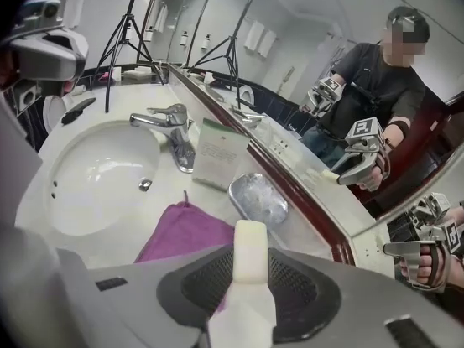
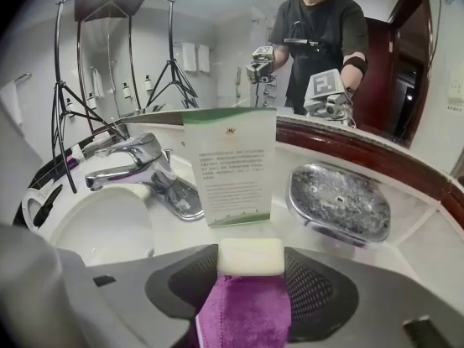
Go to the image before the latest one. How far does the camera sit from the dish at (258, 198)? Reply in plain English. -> The photo places the dish at (258, 198) at a depth of 21.3 cm.
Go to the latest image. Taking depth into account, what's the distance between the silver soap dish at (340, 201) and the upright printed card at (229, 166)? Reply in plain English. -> The real-world distance between the silver soap dish at (340, 201) and the upright printed card at (229, 166) is approximately 11.6 cm.
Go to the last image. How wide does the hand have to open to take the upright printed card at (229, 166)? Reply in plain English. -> The upright printed card at (229, 166) is roughly 9.0 cm across.
